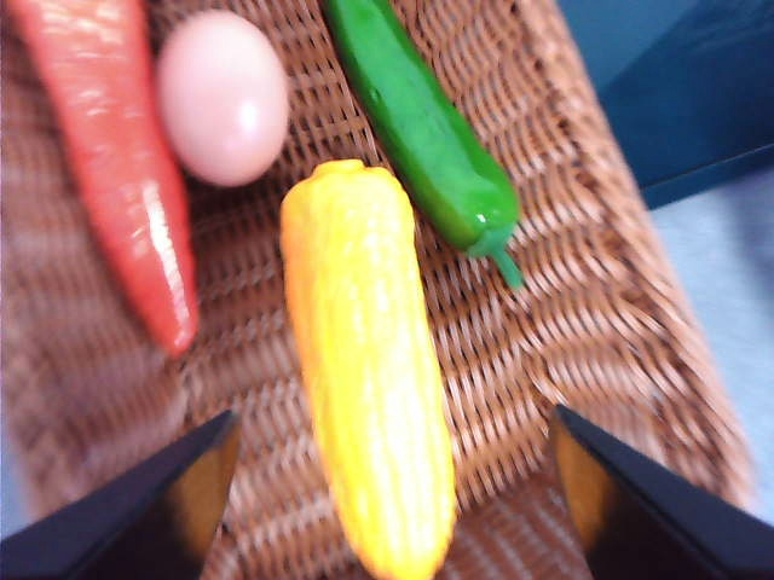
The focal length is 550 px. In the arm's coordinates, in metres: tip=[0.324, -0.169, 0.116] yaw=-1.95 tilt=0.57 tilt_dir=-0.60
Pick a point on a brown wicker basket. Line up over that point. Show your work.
Brown wicker basket: at (598, 337)
Going straight down, the gripper lands at: (380, 417)
Error right in the picture ≈ 0.079 m
Error up in the picture ≈ 0.027 m
Picture right, in the arm's axes = (cos(yaw), sin(yaw)) = (cos(-1.95), sin(-1.95)) = (-0.370, -0.929)
Picture up, in the arm's axes = (-sin(yaw), cos(yaw)) = (0.929, -0.370)
Move = error right · picture right + error up · picture up = 0.079 · (-0.370, -0.929) + 0.027 · (0.929, -0.370) = (-0.004, -0.083) m
Target = tip + move = (0.324, -0.169) + (-0.004, -0.083) = (0.320, -0.252) m
Length of the move = √((-0.004)² + (-0.083)²) = 0.083 m
Already lined up (within 0.02 m)? 0.083 ≥ 0.02, so no
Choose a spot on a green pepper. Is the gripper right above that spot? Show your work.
Green pepper: at (452, 178)
Going straight down, the gripper lands at: (380, 417)
Error right in the picture ≈ 0.026 m
Error up in the picture ≈ 0.081 m
Picture right, in the arm's axes = (cos(yaw), sin(yaw)) = (cos(-1.95), sin(-1.95)) = (-0.370, -0.929)
Picture up, in the arm's axes = (-sin(yaw), cos(yaw)) = (0.929, -0.370)
Move = error right · picture right + error up · picture up = 0.026 · (-0.370, -0.929) + 0.081 · (0.929, -0.370) = (0.066, -0.054) m
Target = tip + move = (0.324, -0.169) + (0.066, -0.054) = (0.390, -0.223) m
Length of the move = √(0.066² + (-0.054)²) = 0.085 m
Lined up (within 0.02 m)? 0.085 ≥ 0.02, so no
